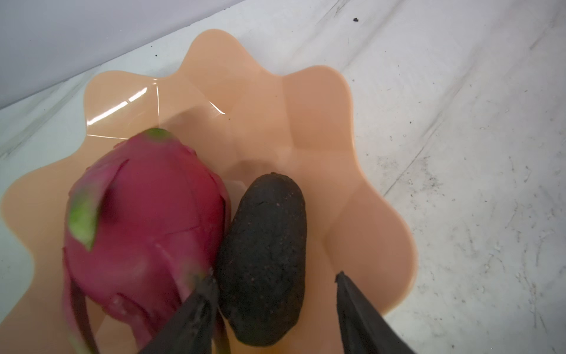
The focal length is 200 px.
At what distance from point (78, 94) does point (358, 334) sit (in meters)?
0.37

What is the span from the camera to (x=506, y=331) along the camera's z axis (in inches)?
4.98

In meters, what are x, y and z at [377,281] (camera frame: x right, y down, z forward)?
(0.047, 0.047, 0.093)

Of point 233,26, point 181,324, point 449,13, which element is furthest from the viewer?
point 233,26

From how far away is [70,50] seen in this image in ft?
0.89

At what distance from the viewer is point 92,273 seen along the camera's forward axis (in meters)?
0.09

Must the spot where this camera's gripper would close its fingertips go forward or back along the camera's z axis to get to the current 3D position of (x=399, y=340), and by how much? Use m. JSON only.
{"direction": "back", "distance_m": 0.033}

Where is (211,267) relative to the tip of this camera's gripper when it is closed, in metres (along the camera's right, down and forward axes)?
(-0.035, -0.004, 0.013)

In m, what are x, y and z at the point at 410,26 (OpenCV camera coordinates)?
(0.131, -0.136, 0.196)

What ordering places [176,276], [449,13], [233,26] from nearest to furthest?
[176,276] → [449,13] → [233,26]

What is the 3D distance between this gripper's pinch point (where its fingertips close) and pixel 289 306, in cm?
2.0

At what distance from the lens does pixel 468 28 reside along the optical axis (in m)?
0.18

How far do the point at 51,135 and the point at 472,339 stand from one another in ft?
1.47

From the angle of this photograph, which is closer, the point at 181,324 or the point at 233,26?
the point at 181,324

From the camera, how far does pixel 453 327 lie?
13.1 cm

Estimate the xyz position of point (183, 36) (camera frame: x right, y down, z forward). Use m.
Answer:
(-0.119, -0.162, 0.249)

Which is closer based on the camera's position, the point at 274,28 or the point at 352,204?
the point at 352,204

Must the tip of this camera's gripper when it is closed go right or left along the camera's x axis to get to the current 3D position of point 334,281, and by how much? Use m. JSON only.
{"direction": "right", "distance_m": 0.033}

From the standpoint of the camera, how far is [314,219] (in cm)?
13.9

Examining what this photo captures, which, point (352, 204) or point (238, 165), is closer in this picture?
point (352, 204)

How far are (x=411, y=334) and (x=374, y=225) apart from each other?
93 millimetres

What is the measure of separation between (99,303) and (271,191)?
3.98 inches

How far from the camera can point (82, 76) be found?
26.5 centimetres

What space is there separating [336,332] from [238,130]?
0.15 m

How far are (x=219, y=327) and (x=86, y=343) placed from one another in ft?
0.20

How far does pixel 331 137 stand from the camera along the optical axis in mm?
127

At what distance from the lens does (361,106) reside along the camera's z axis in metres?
0.18
